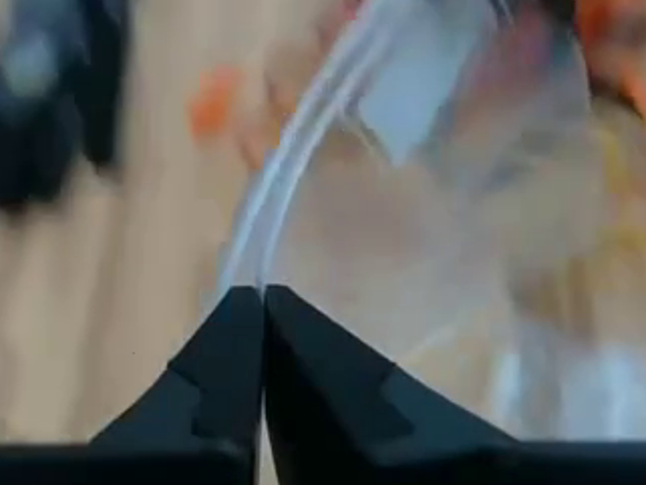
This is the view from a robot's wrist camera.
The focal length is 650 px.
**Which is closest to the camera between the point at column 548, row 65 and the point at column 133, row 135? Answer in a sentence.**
That would be the point at column 548, row 65.

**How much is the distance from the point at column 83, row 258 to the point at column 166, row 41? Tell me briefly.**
Somewhere around 6.0 inches.

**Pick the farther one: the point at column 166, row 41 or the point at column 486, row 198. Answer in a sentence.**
It's the point at column 166, row 41.

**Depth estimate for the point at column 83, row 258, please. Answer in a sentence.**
I'd estimate 14.8 inches.

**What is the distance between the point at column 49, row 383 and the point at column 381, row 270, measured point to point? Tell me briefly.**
~7.7 inches

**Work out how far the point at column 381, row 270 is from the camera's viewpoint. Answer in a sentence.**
It's 12.7 inches away.

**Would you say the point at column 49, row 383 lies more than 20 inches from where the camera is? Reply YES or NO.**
NO.

